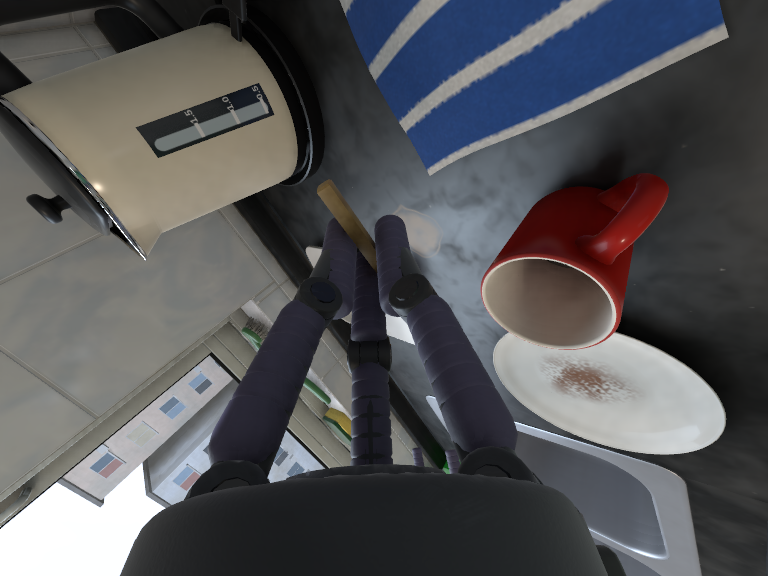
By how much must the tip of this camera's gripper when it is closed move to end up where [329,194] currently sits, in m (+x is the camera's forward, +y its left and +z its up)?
(-0.023, 0.012, 0.018)

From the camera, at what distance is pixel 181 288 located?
0.44 metres

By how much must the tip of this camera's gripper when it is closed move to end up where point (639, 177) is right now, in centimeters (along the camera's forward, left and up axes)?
(2.7, -14.2, 4.3)

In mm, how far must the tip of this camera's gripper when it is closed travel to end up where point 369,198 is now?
245

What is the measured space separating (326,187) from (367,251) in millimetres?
30

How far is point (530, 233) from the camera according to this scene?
189 millimetres

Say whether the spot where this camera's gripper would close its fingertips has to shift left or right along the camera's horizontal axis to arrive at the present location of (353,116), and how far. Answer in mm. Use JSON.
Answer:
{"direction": "left", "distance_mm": 23}

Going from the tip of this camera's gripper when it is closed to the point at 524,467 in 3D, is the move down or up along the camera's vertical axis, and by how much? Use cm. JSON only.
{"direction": "down", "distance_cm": 4.5}

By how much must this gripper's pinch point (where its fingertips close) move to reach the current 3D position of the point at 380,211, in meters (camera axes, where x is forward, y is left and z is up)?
(0.230, -0.003, 0.078)

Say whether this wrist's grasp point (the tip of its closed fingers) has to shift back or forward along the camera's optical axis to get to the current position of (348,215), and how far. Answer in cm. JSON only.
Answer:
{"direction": "back", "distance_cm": 1.8}

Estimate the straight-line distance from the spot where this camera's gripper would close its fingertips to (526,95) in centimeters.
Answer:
17.3

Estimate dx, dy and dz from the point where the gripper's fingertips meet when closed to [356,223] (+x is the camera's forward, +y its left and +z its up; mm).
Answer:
(-15, 3, 10)

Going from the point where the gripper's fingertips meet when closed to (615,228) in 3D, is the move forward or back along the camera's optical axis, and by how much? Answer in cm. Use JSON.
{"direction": "forward", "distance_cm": 1.8}

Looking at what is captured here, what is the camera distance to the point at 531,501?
38 mm

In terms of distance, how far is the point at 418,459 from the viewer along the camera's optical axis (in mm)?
421

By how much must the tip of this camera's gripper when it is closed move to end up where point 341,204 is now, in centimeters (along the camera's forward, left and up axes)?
(-2.0, 0.8, 1.6)

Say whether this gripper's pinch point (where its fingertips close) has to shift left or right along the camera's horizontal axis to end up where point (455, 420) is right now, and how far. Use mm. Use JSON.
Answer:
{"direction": "right", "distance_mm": 22}

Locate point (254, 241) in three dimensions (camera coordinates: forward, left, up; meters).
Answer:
(0.514, 0.225, 0.081)
